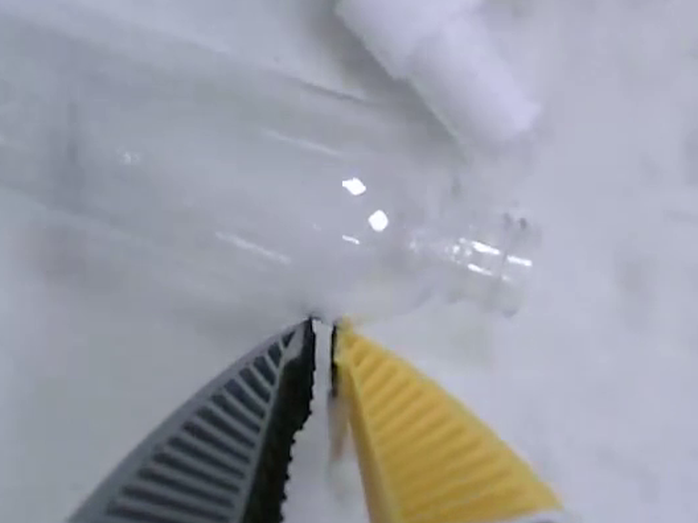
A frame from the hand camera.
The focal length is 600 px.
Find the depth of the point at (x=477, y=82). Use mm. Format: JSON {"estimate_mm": 119}
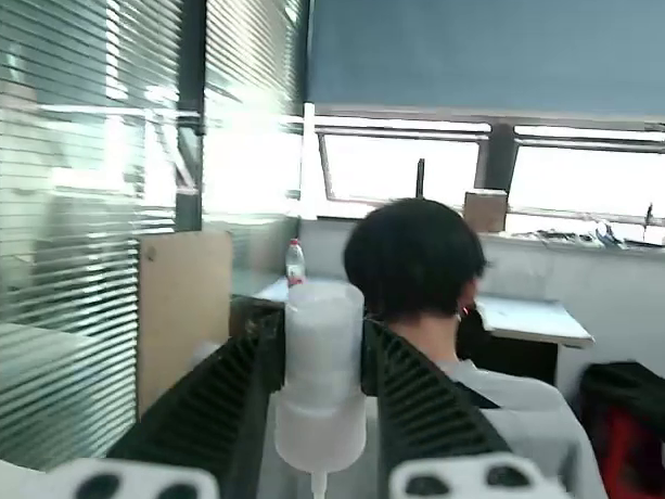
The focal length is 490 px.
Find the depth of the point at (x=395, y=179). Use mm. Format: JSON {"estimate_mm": 1851}
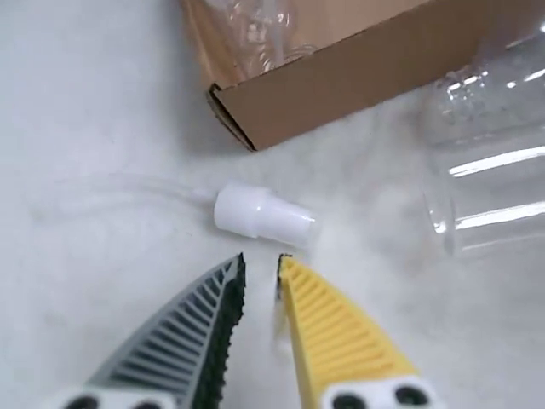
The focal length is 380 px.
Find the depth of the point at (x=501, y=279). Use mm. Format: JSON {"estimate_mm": 138}
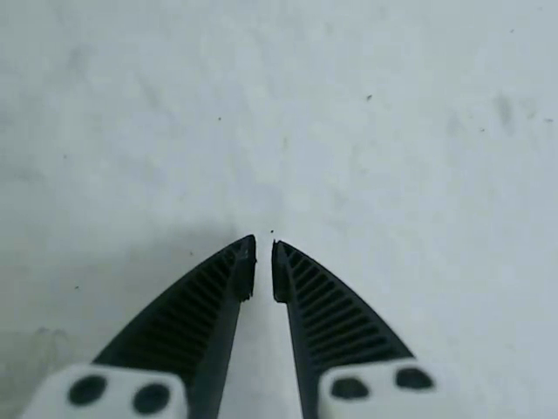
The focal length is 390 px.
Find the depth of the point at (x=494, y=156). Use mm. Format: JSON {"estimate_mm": 206}
